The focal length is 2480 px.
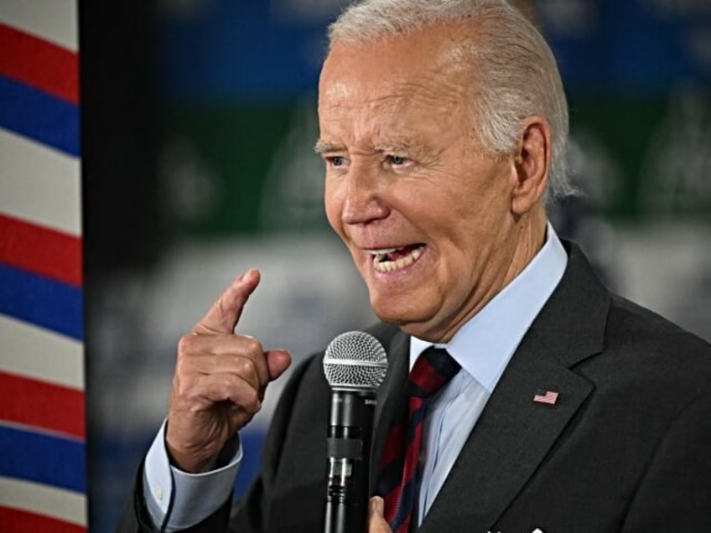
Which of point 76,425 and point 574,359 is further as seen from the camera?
point 76,425

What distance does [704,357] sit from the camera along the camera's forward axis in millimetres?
4145

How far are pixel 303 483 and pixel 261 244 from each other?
1.93m

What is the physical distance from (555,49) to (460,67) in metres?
2.41

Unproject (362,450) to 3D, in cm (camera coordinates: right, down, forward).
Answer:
(1, 27, 369)

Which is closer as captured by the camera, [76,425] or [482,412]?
[482,412]

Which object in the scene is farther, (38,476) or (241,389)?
(38,476)

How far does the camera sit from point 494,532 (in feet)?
13.1

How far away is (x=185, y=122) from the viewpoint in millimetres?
6758

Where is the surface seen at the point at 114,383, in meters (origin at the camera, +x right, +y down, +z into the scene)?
(-0.65, 0.31, 6.67)

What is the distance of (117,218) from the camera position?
21.9 feet

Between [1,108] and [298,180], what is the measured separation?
4.47 ft

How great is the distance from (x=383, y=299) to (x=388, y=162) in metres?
0.24

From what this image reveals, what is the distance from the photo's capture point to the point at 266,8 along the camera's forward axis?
6687 millimetres

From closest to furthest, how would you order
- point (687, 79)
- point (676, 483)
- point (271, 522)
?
point (676, 483), point (271, 522), point (687, 79)

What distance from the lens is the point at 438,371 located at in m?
4.50

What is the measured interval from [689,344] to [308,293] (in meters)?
2.50

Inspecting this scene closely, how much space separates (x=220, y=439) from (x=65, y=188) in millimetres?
1248

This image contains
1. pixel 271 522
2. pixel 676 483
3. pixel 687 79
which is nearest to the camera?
pixel 676 483

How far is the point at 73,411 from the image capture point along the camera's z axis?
5.52 metres

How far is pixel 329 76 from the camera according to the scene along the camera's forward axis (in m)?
4.33

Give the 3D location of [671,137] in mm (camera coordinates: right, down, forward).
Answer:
(828, -340, 6504)

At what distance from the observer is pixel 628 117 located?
6.54 meters
